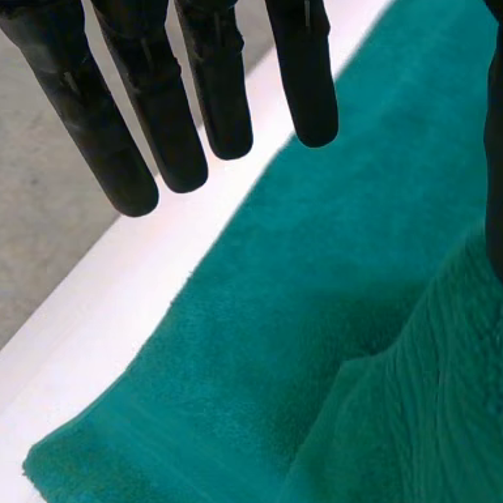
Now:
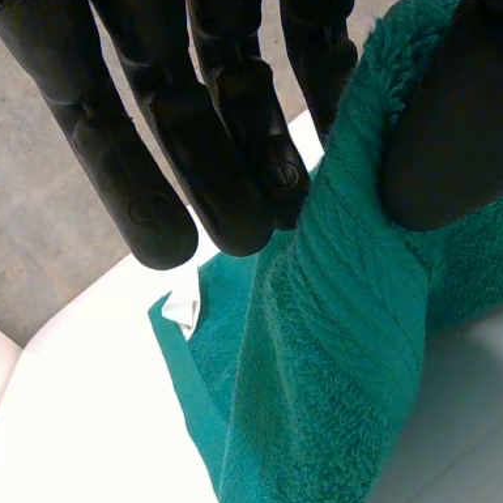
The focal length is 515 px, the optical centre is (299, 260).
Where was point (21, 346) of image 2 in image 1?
out of view
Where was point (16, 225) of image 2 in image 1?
out of view
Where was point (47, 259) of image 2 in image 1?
out of view
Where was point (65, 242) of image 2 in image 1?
out of view
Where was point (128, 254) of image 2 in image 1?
[0, 350]
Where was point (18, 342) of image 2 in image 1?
out of view
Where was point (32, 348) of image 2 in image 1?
out of view
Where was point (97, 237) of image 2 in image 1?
out of view
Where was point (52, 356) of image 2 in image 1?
out of view
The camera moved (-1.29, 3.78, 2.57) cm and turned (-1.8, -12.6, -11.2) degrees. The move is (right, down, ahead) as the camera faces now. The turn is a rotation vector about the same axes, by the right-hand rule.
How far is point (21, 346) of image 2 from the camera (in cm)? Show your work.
In image 1: out of view, so can't triangulate
Depth by eye ≈ 64.5 cm
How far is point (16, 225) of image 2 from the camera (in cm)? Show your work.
In image 1: out of view, so can't triangulate
Depth by eye ≈ 60.1 cm
